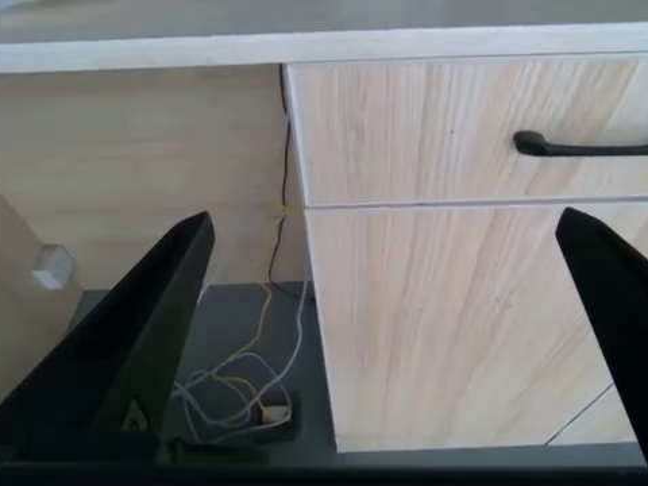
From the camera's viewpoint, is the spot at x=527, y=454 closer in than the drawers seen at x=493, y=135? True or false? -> False
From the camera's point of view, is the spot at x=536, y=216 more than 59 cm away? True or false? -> False
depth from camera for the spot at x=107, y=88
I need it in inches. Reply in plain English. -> In this image, the depth of the spot at x=107, y=88 is roughly 34 in.
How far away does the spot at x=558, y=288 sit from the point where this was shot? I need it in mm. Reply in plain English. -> The spot at x=558, y=288 lies at roughly 534 mm from the camera.
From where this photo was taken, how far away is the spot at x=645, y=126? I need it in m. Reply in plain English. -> The spot at x=645, y=126 is at a depth of 0.34 m.
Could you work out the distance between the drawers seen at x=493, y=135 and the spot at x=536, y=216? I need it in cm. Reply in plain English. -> The actual distance between the drawers seen at x=493, y=135 and the spot at x=536, y=216 is close to 13 cm.
